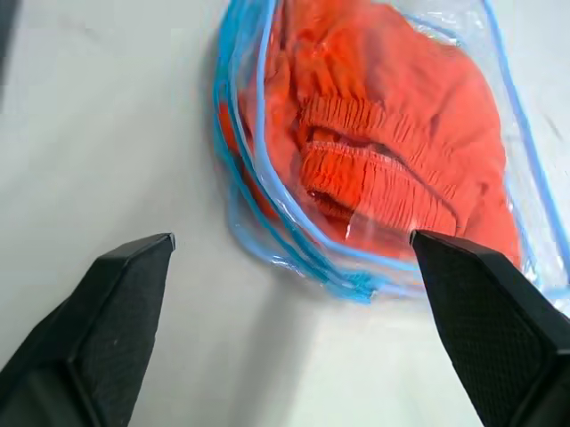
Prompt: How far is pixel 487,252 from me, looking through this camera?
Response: ~7.4 cm

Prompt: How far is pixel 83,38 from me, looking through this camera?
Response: ~20.3 cm

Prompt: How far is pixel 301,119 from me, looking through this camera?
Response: ~15.1 cm

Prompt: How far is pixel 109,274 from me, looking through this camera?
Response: ~6.9 cm

